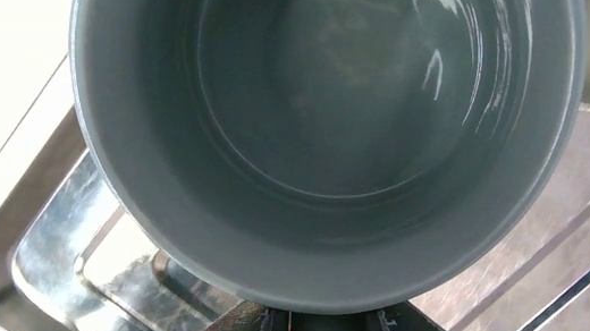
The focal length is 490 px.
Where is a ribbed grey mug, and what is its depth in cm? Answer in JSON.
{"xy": [327, 66], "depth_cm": 14.9}
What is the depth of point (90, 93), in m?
0.094
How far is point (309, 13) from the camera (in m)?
0.143
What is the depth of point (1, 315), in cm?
20.1
